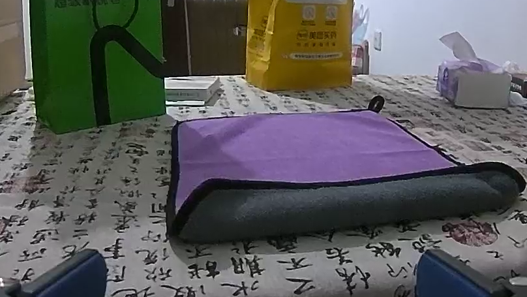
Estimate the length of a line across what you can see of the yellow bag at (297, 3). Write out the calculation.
Physical size ~ 19.4 cm
Edge pixels: (249, 2), (352, 5)
Size in pixels = sqrt((352 - 249)**2 + (5 - 2)**2) = 103 px
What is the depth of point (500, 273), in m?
0.289
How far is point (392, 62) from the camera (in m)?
2.140
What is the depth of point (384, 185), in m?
0.370
